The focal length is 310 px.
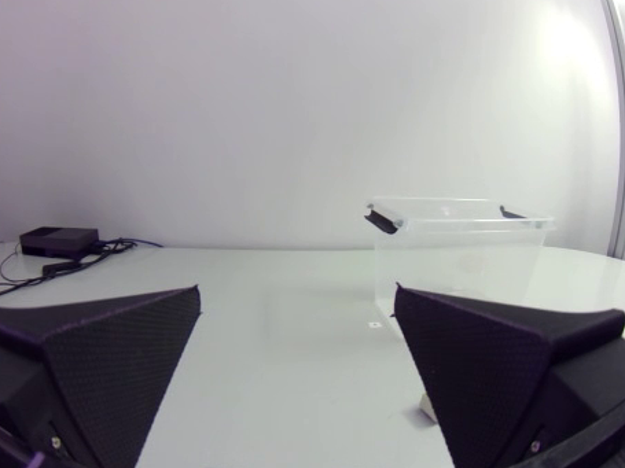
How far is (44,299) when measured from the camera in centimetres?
41.4

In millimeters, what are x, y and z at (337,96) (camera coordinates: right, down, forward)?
(64, -337, 714)

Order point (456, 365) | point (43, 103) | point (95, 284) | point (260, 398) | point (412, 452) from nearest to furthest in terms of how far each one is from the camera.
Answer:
point (456, 365), point (412, 452), point (260, 398), point (95, 284), point (43, 103)

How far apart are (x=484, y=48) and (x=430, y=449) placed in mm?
966

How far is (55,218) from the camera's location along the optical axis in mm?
723

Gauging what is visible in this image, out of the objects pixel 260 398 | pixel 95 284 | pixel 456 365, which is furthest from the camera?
pixel 95 284

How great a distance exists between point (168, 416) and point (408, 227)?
34.3cm

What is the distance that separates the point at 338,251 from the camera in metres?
0.802

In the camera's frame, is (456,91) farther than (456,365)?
Yes

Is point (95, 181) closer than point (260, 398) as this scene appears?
No

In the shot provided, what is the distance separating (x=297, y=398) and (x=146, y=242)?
26.08 inches

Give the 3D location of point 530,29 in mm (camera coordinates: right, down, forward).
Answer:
(754, -666, 682)

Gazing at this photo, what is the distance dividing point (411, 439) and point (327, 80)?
73.7 centimetres

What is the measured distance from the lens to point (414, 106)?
73.8 centimetres

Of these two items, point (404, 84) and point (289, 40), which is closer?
point (289, 40)

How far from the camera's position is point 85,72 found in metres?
0.609

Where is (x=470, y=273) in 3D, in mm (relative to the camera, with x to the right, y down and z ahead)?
(226, 59, 403)

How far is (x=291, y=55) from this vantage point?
670mm

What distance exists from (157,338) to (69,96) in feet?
3.104

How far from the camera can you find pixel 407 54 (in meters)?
0.693

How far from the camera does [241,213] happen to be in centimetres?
77.9

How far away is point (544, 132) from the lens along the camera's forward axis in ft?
2.597

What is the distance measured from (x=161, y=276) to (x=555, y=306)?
0.797 meters
